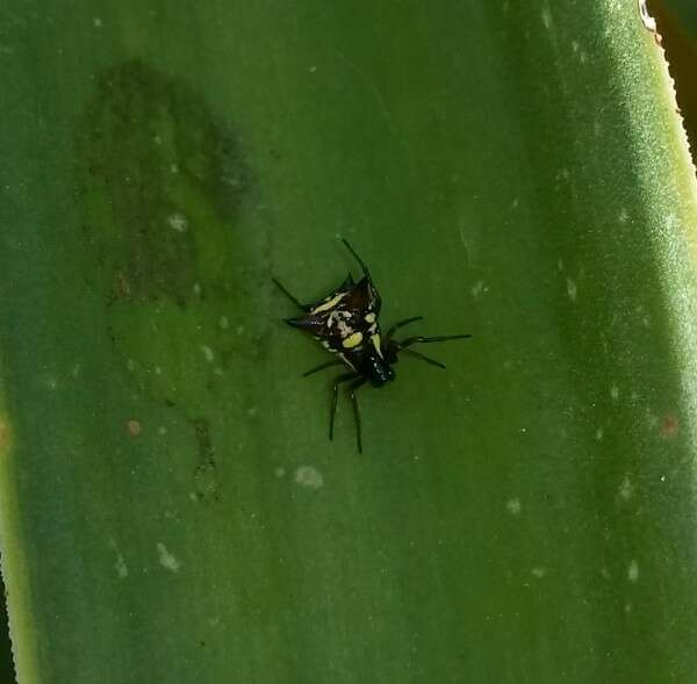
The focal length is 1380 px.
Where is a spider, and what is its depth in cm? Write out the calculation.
Location: (358, 337)
Edge pixels: (342, 239), (383, 383)
Size in the image = sqrt((383 - 342)^2 + (383 - 239)^2) = 150 px
Real size ≈ 1.0 cm
Depth = focal length * real size / size in the image = 1380 * 1.0 / 150 = 9.2 cm
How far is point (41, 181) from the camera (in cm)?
9.1
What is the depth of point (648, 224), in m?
0.094
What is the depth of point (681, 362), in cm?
9.4
